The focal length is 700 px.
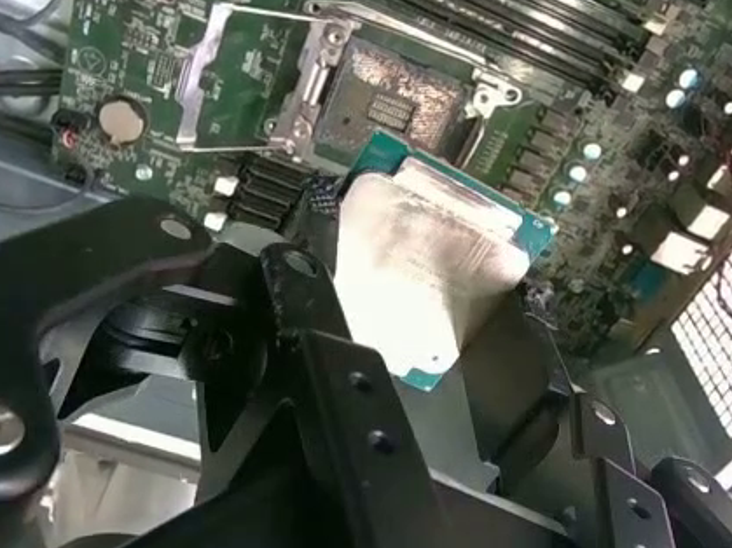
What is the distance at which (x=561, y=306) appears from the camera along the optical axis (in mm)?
376

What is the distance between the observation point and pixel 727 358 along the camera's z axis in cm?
29.2

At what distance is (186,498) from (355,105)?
0.247 meters

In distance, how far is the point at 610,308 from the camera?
362 millimetres

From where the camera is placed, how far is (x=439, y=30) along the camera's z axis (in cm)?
30.0

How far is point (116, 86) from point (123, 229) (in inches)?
9.77

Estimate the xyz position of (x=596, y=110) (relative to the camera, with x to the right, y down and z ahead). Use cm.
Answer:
(10.5, -7.4, 31.8)

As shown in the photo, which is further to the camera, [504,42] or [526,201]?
[526,201]

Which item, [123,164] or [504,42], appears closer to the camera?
[504,42]

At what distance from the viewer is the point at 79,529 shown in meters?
0.398

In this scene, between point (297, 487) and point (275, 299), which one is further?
point (275, 299)

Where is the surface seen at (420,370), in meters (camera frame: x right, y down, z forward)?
(0.013, 0.023, 0.162)

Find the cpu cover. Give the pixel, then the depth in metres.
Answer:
[194, 79], 0.313 metres

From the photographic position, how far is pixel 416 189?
0.138 meters

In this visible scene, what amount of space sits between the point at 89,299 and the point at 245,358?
0.099 ft

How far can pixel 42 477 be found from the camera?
0.197 feet

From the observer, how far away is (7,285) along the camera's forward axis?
0.077m

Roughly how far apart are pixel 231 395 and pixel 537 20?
245 mm
